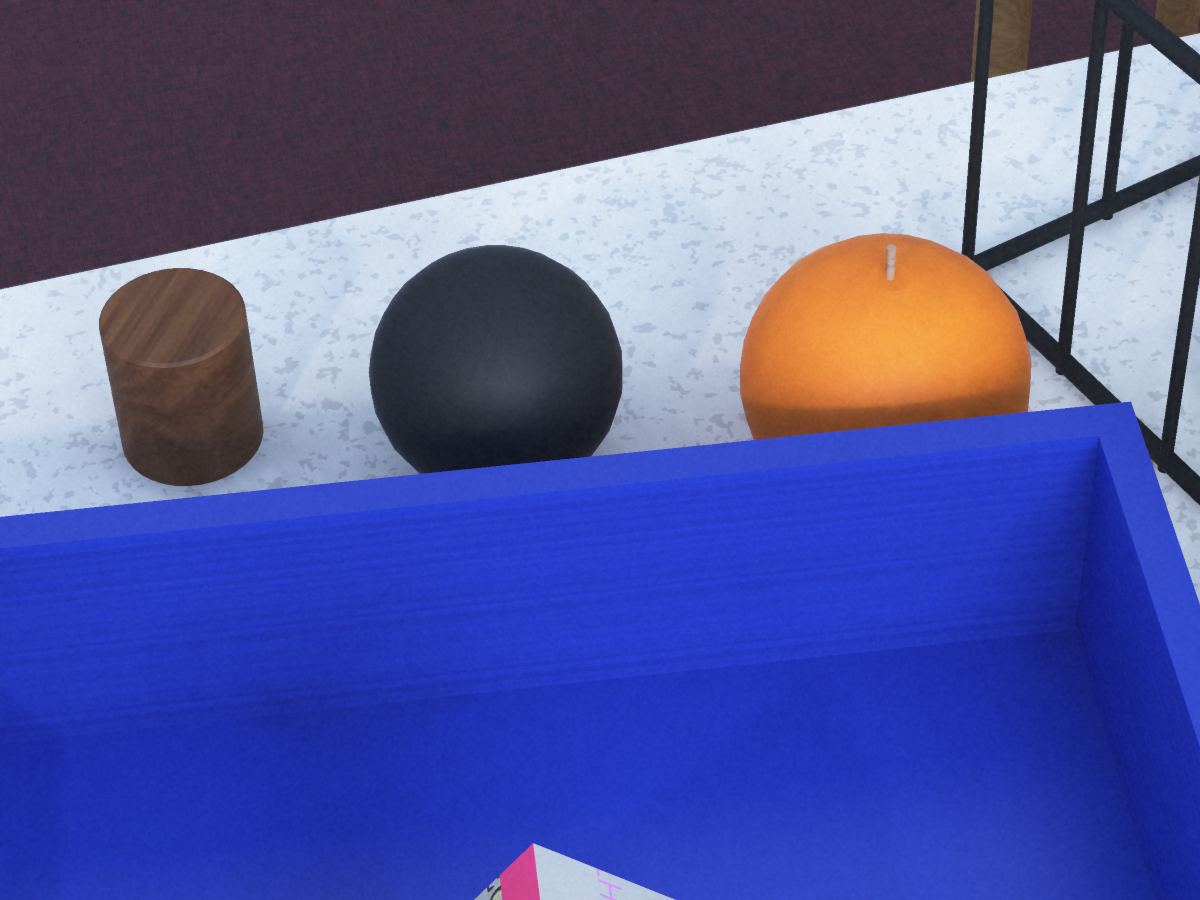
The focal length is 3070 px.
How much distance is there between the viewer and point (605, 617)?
2.557 feet

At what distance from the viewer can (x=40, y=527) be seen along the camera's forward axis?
74.1 cm

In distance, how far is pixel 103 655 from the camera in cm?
76.8

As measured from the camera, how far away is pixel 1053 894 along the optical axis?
2.443 feet

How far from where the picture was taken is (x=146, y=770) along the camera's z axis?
0.780m

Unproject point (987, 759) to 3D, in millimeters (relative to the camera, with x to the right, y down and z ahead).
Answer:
(98, 78, 774)

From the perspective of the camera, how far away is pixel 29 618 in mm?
755

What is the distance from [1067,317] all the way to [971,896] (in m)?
0.190

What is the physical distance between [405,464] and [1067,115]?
248mm

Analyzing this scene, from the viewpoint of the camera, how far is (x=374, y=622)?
771mm

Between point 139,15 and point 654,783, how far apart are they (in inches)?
59.43

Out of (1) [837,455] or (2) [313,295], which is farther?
(2) [313,295]

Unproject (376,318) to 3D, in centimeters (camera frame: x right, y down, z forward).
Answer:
(-6.6, -3.9, 90.1)

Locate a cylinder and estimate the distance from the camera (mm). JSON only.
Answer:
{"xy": [182, 376], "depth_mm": 824}

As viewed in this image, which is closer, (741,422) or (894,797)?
(894,797)

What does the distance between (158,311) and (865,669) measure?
215 millimetres

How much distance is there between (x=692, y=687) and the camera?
79.4cm

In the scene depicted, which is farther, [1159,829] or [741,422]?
[741,422]
